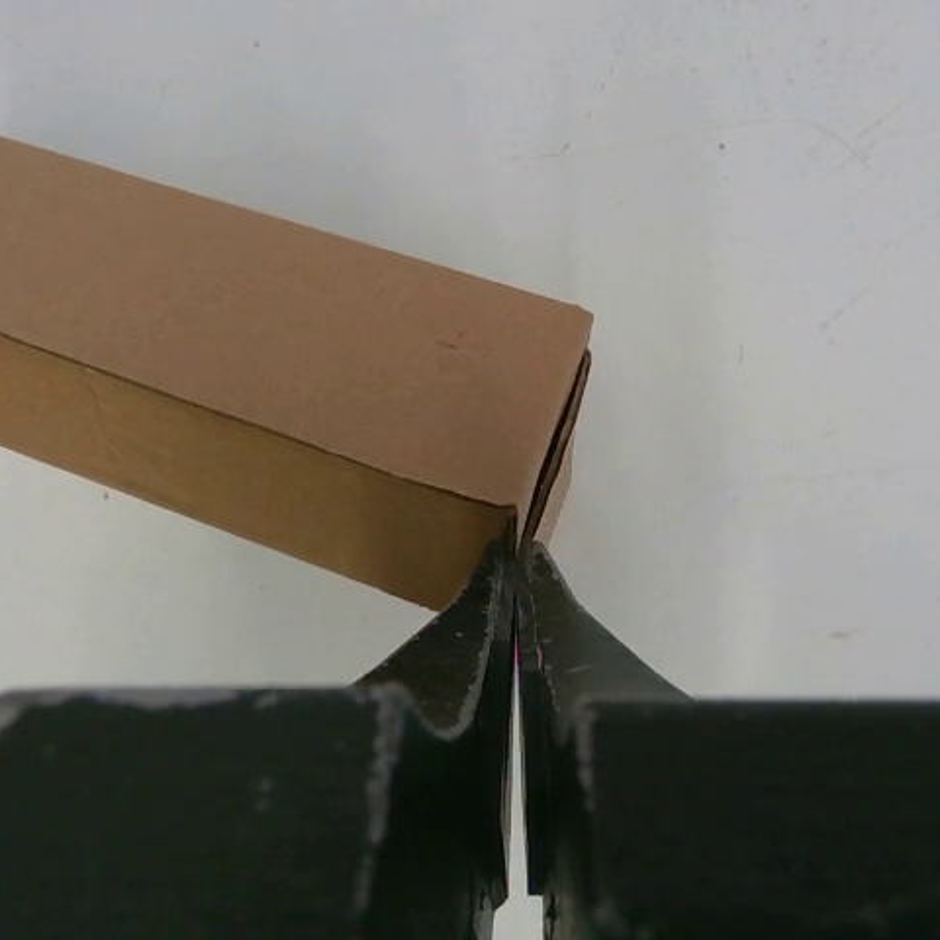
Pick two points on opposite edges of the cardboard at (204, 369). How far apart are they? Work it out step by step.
Physical size ≈ 7.0 cm
Endpoints: (165, 505), (251, 212)
Apparent size = √((251 - 165)² + (505 - 212)²) = 305 px
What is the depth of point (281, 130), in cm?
36.7
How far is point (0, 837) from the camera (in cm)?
3.0
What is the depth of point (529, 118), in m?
0.360
